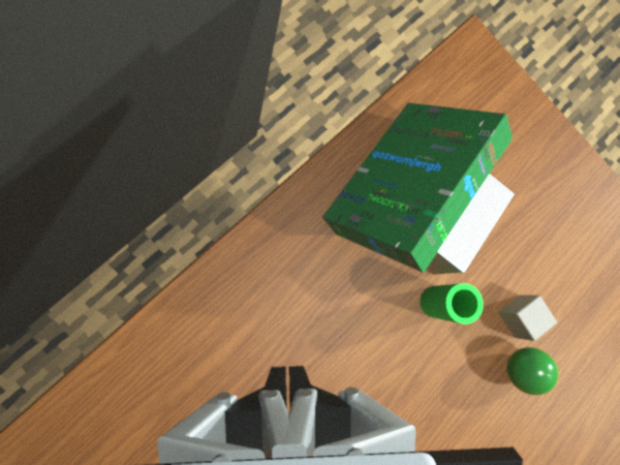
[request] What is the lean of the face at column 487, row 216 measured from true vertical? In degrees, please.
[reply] 90
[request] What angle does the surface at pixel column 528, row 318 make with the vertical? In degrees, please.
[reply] 89
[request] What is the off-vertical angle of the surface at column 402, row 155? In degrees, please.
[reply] 40
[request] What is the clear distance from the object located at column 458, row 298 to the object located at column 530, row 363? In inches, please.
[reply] 2.5
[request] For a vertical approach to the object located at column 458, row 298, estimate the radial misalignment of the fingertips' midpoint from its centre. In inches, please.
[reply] 6.3
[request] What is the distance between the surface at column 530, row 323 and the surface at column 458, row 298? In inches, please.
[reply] 2.6
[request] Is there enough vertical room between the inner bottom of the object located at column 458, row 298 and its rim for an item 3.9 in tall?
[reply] no
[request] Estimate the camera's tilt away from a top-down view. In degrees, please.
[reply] 13
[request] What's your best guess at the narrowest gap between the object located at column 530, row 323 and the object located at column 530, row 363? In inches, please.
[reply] 0.2
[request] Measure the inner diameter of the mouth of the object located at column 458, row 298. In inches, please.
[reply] 0.9
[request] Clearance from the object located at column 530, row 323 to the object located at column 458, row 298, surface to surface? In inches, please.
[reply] 1.8
